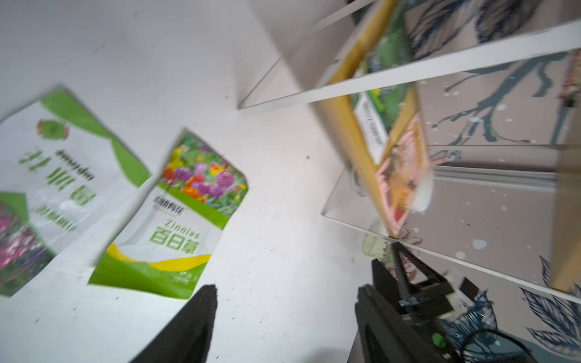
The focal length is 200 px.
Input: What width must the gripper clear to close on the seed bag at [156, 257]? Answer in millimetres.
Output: About 112 mm.
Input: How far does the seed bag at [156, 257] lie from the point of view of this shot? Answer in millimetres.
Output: About 247 mm.
